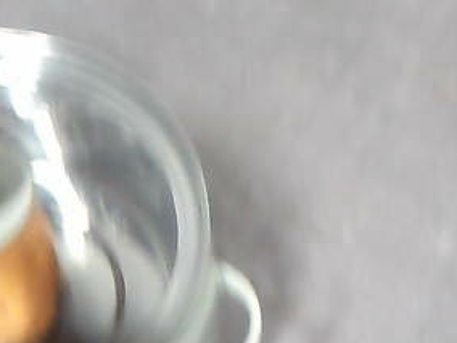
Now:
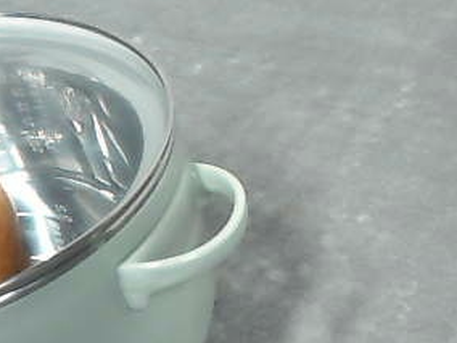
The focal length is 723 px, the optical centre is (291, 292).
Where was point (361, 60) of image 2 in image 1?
[369, 28]
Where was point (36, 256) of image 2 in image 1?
[63, 272]
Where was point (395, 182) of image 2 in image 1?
[380, 197]
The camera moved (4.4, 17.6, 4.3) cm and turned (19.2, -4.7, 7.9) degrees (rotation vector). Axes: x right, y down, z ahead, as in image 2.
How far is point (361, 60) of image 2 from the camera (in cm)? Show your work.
Same point in image 1: (369, 28)
Lens distortion: small
Without the rotation = (369, 28) rotated by (-19.2, 4.7, -7.9) degrees = (404, 268)
Shift in y = 268 - 60 = 208 px
Pixels from centre = 268 - 292 = -24 px
Depth = (focal length * move down - pixels from centre * move ahead) / shift = (723 * 17.6 - (-24) * 4.3) / 208 = (12724.8 - (-103.2)) / 208 = 12828 / 208 = 61.7 cm
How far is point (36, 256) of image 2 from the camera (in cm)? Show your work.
Same point in image 1: (63, 272)
Lens distortion: small
Without the rotation = (63, 272) rotated by (-19.2, 4.7, -7.9) degrees = (133, 548)
Shift in y = 548 - 256 = 292 px
Pixels from centre = 548 - 292 = 256 px
Depth = (focal length * move down - pixels from centre * move ahead) / shift = (723 * 17.6 - 256 * 4.3) / 292 = (12724.8 - 1100.8) / 292 = 11624 / 292 = 39.8 cm
